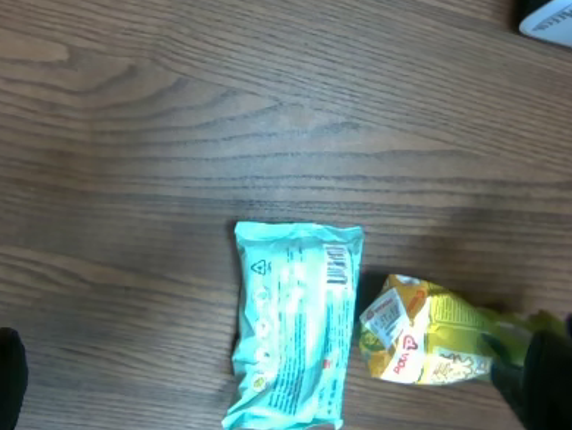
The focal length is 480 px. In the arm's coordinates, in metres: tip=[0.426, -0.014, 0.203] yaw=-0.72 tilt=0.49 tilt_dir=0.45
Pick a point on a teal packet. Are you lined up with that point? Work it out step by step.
Teal packet: pixel (299, 257)
Where the gripper would land: (198, 236)
Offset right in the picture ≈ 0.060 m
Offset up in the picture ≈ -0.010 m
Picture right, in the arm's axes = (cos(yaw), sin(yaw)) = (cos(-0.72), sin(-0.72)) = (0.752, -0.659)
Picture up, in the arm's axes = (-sin(yaw), cos(yaw)) = (0.659, 0.752)
Move = offset right × picture right + offset up × picture up = 0.060 × (0.752, -0.659) + (-0.010) × (0.659, 0.752) = (0.039, -0.047) m
New position = tip + move = (0.426, -0.014) + (0.039, -0.047) = (0.465, -0.061) m
Length of the move = √(0.039² + (-0.047)²) = 0.061 m
Lined up (within 0.02 m)? 0.061 ≥ 0.02, so no
